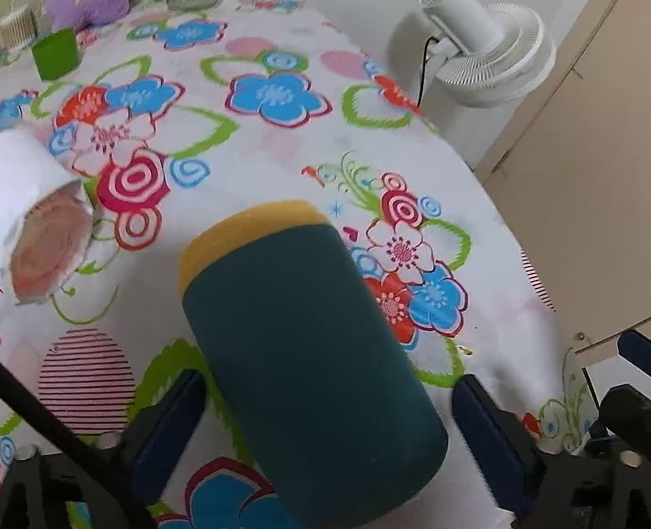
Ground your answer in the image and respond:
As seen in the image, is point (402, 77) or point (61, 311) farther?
point (402, 77)

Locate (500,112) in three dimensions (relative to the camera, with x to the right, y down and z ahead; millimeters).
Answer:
(635, -565, 993)

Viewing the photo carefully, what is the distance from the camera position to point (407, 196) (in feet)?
0.68

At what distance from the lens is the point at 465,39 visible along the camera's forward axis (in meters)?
0.48

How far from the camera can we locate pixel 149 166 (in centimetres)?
17.9

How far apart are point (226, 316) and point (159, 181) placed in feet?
0.40

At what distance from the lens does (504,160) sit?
1.11 meters

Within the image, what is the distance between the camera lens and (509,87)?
0.47m

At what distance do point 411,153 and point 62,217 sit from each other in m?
0.23

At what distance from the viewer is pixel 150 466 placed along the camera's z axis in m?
0.07

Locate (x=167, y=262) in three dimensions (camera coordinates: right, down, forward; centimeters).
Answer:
(-7.9, -0.2, 15.3)

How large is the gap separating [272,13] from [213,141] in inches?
11.25

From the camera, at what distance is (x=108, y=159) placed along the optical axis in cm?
17.6

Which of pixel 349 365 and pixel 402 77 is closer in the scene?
pixel 349 365

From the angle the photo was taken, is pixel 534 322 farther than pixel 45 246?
Yes

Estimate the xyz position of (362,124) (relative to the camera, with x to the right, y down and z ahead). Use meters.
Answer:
(0.028, -0.108, 0.235)

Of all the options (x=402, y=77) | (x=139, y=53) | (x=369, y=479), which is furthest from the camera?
(x=402, y=77)

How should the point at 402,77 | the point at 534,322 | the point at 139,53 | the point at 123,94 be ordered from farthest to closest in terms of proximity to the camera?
the point at 402,77
the point at 139,53
the point at 123,94
the point at 534,322

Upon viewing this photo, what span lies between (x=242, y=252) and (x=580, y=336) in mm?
1343

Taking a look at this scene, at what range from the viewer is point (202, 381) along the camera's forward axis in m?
0.11

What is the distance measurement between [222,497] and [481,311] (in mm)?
166

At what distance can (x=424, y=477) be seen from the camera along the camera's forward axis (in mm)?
81

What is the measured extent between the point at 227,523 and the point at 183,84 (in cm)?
29.7
